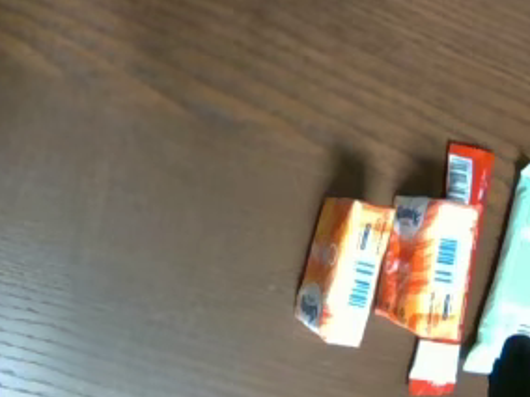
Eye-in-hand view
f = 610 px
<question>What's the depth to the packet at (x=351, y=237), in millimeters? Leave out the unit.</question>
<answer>313</answer>
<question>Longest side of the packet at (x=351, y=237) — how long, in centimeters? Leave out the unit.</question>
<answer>7.4</answer>
